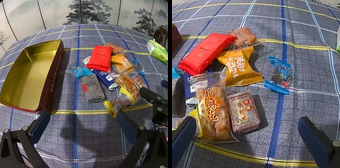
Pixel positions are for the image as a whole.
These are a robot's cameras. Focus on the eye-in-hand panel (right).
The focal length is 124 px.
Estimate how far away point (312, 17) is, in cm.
31.1
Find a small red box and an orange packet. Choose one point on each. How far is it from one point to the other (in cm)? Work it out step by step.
Small red box: pixel (244, 114), depth ≈ 14.4 cm
Orange packet: pixel (239, 68), depth ≈ 18.1 cm
Offset in the image plane ≈ 5.9 cm
Depth offset = 18.1 - 14.4 = 3.7 cm
Distance = √(offset in the image plane² + depth offset²) = √(5.9² + 3.7²) = 7.0 cm
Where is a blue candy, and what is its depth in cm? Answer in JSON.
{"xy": [279, 76], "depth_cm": 17.9}
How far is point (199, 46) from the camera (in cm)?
21.8
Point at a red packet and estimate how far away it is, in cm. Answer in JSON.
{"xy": [206, 54], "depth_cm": 20.0}
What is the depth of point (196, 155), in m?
0.137
